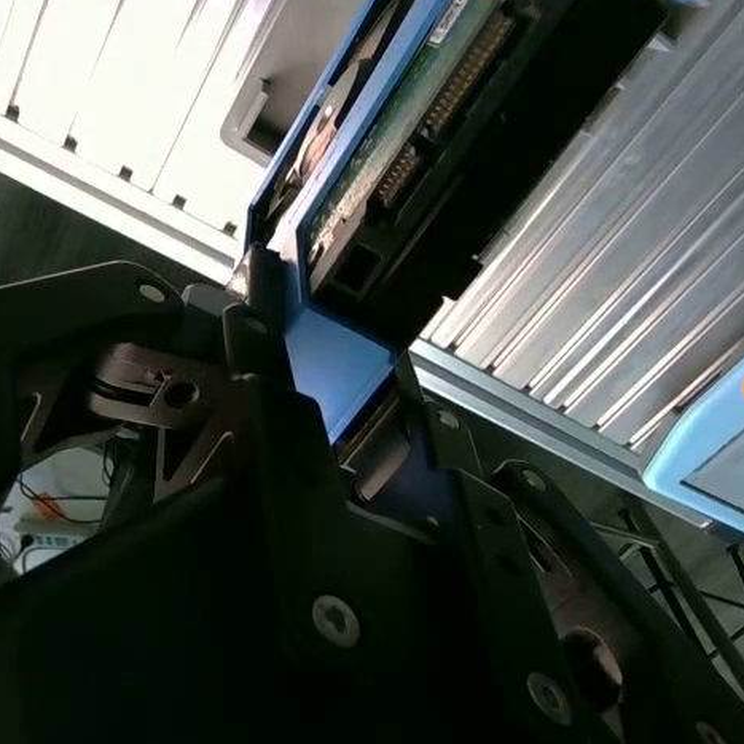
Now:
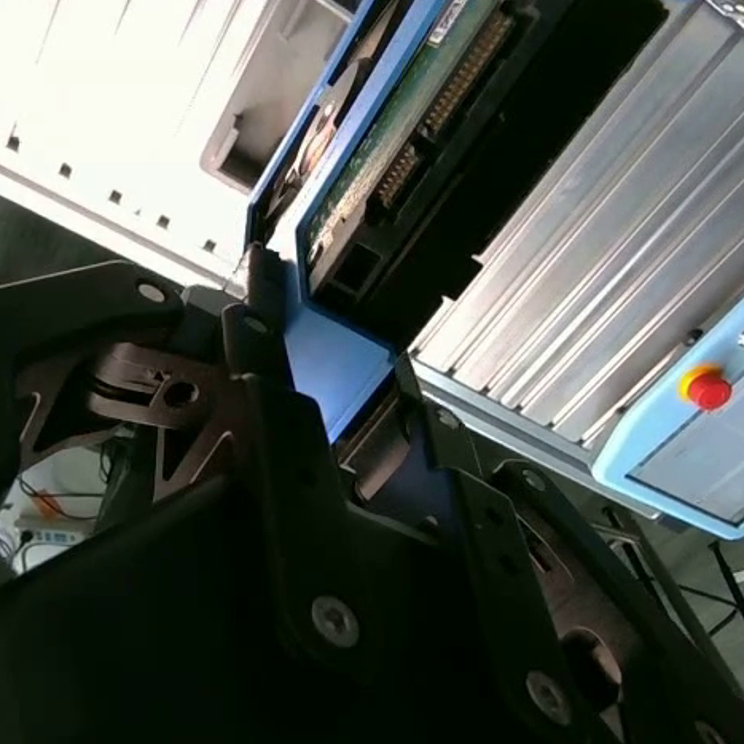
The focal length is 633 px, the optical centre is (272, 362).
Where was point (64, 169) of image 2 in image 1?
[69, 142]
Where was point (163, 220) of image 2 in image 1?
[178, 200]
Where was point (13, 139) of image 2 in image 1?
[12, 108]
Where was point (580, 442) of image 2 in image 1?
[628, 445]
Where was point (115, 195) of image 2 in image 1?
[125, 171]
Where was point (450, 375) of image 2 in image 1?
[489, 372]
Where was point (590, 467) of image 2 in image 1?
[640, 473]
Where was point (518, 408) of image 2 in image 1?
[562, 408]
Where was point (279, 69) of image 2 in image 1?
[312, 26]
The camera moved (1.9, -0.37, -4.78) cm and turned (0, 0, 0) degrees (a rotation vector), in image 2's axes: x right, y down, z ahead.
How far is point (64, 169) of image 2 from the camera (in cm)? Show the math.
In image 1: (69, 142)
Lens distortion: small
Without the rotation = (69, 142) rotated by (0, 0, 0) degrees = (69, 142)
Disparity in y = 142 - 169 = -27 px
Pixels from centre = 142 - 362 = -220 px
Depth = (focal length * move down - pixels from centre * move ahead) / disparity = (633 * (-0.37) - (-220) * (-4.78)) / (-27) = (-234.21 - 1051.6) / (-27) = -1285.81 / (-27) = 47.6 cm
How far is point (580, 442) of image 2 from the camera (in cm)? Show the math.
In image 1: (628, 445)
Lens distortion: small
Without the rotation = (628, 445) rotated by (0, 0, 0) degrees = (628, 445)
Disparity in x = 628 - 580 = 48 px
Pixels from centre = 628 - 272 = 356 px
Depth = (focal length * move right - pixels from centre * move ahead) / disparity = (633 * 1.9 - 356 * (-4.78)) / 48 = (1202.7 - (-1701.68)) / 48 = 2904.38 / 48 = 60.5 cm
